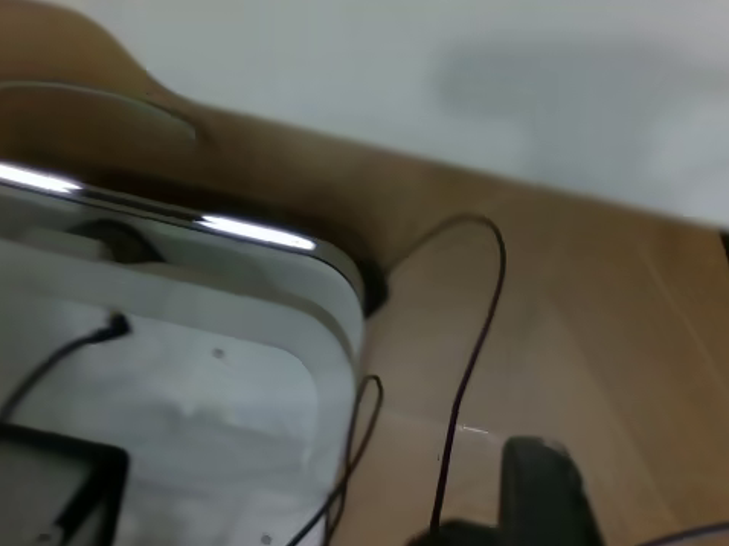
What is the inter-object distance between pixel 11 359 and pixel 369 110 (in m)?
0.25

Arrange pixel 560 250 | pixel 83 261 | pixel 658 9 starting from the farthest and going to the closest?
pixel 560 250 > pixel 83 261 > pixel 658 9

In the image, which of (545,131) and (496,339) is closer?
(545,131)

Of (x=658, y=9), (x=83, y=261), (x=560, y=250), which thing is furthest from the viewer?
(x=560, y=250)

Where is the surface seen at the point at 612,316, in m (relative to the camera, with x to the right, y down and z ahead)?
(0.243, 0.042, 0.924)

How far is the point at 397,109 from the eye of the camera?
385mm

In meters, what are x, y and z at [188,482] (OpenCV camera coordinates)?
(-0.099, 0.118, 0.525)

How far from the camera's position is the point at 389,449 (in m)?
0.97

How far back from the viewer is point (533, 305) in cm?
92.1

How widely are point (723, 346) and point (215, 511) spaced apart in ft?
1.95

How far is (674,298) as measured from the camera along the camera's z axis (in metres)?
0.92

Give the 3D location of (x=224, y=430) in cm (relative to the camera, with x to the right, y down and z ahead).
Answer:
(-7.7, 8.7, 51.3)

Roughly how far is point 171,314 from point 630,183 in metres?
0.24

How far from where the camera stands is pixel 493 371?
3.097ft

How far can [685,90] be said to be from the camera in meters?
0.38

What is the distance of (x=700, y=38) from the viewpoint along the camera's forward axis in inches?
14.62

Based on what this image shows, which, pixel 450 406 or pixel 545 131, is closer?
pixel 545 131

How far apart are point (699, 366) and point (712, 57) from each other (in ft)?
2.04

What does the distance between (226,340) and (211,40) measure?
0.17m

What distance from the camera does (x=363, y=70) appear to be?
0.38 meters

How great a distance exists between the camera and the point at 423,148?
1.281 feet

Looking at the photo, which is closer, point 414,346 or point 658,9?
point 658,9

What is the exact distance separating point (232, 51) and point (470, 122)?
103mm
